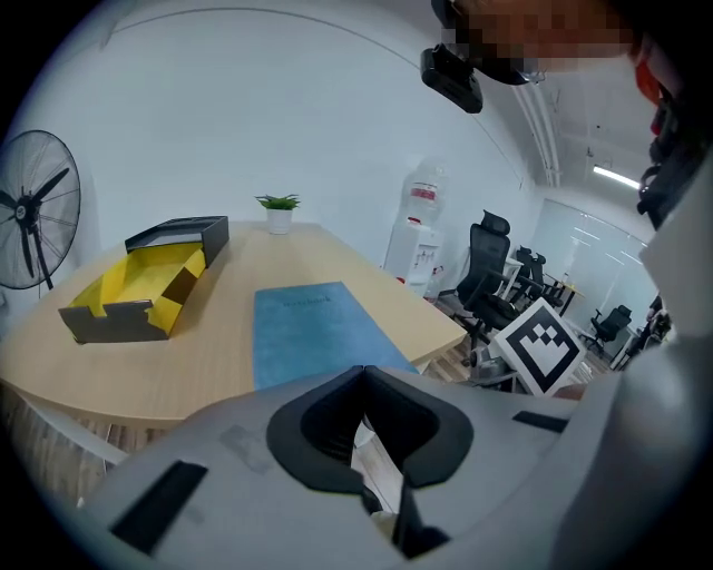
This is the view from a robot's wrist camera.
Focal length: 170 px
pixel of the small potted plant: 279,208
